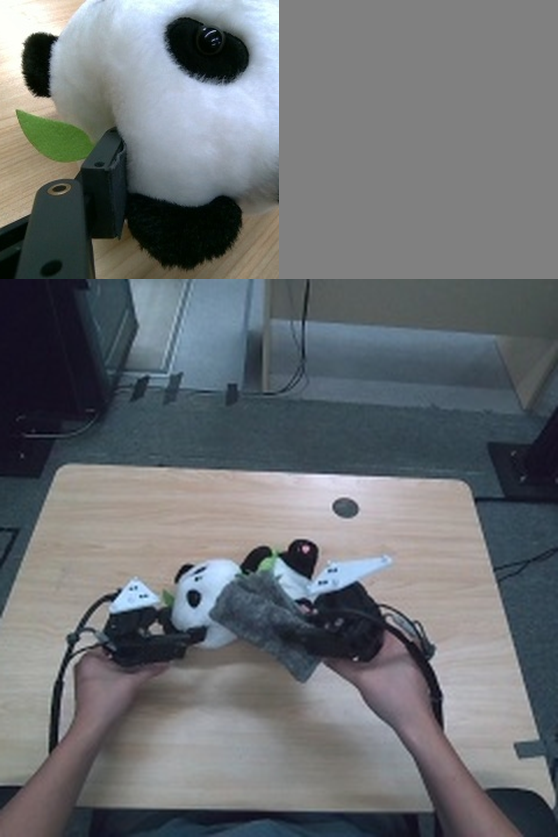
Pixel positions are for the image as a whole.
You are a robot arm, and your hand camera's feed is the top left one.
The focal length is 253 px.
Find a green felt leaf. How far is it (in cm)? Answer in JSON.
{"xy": [52, 136], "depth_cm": 13.9}
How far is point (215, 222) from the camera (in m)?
0.092
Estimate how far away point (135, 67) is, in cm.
9.2
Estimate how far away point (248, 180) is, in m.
0.088
